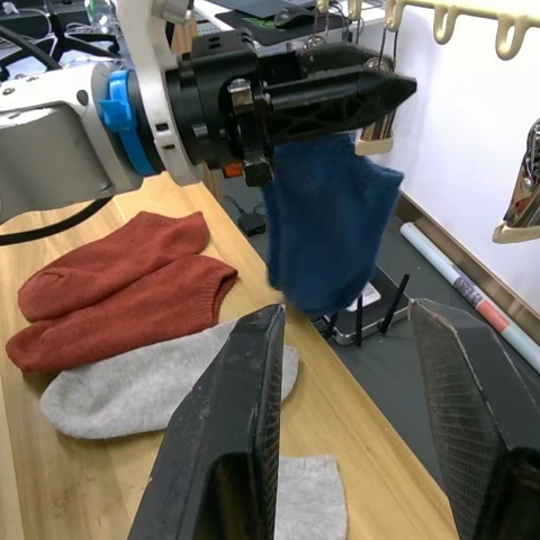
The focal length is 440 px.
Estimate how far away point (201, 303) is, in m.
0.391
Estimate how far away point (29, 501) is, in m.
0.280
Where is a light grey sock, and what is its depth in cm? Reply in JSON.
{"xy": [124, 394], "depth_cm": 32.5}
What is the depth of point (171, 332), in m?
0.366
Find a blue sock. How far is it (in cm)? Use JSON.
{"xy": [329, 197], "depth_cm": 29.4}
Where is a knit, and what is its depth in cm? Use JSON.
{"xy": [93, 270], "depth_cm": 41.6}
